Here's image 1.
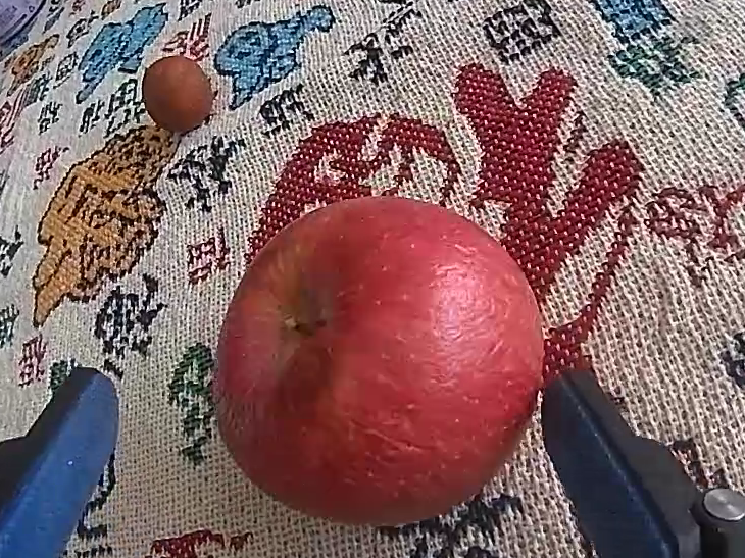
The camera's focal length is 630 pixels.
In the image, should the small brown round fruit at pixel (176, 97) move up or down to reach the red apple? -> down
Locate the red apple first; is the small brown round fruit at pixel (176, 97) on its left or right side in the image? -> left
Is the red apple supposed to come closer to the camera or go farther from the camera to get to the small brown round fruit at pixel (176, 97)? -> farther
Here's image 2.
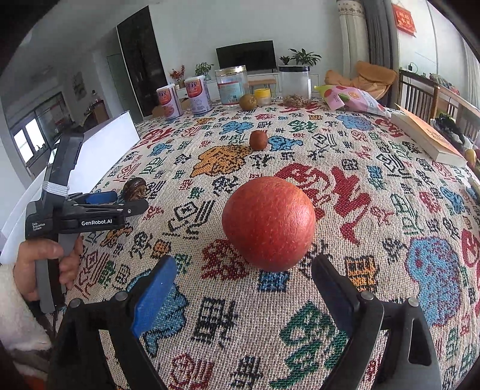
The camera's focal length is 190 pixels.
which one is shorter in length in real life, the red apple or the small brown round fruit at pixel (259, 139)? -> the small brown round fruit
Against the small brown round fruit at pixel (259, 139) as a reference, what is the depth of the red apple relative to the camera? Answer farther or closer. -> closer
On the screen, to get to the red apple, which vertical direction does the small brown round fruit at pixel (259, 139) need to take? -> down
